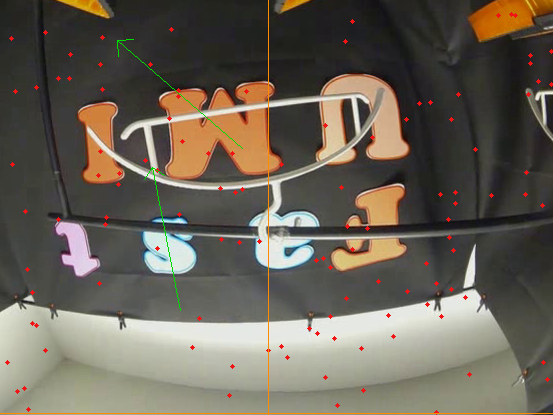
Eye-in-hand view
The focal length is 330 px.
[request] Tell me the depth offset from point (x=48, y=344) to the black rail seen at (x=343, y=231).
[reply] About -153.8 cm.
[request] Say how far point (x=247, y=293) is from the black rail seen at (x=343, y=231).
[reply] About 92.3 cm.
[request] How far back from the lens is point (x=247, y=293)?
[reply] About 124.1 cm.
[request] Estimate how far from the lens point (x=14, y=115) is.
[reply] About 93.8 cm.
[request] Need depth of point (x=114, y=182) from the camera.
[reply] About 109.8 cm.
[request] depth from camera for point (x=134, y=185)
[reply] About 109.7 cm.
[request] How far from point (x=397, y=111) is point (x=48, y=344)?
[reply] About 294.2 cm.
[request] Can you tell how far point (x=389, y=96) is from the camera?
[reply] About 99.7 cm.
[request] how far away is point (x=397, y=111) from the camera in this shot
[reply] About 100.8 cm.
